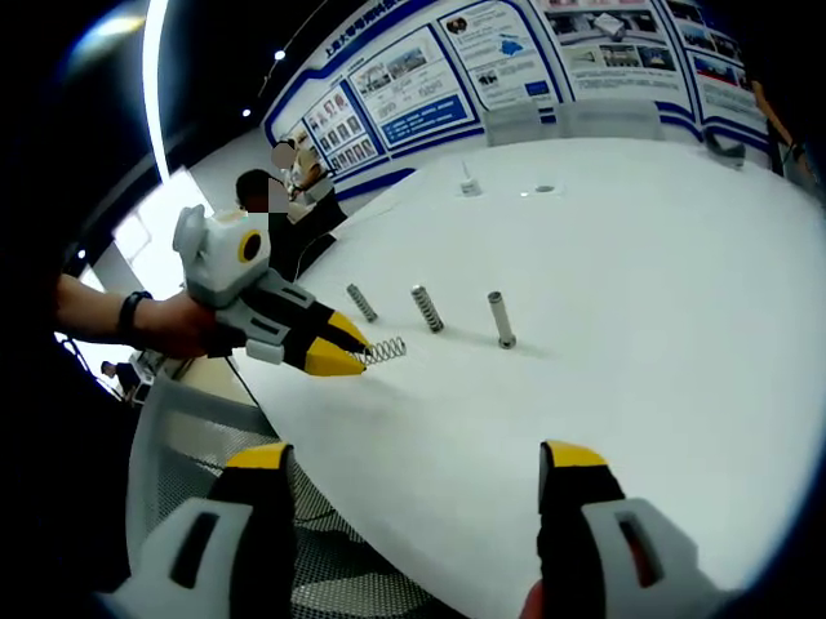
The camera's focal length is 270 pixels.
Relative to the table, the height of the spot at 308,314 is 4.0 inches.
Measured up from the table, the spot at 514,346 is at 0.0 inches.
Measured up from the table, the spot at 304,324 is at 3.8 inches.
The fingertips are 3.0 inches off the table.
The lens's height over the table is 7.7 inches.
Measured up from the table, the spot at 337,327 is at 3.3 inches.
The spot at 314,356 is 3.6 inches above the table.
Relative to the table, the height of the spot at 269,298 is 5.1 inches.
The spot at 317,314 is 3.8 inches above the table.
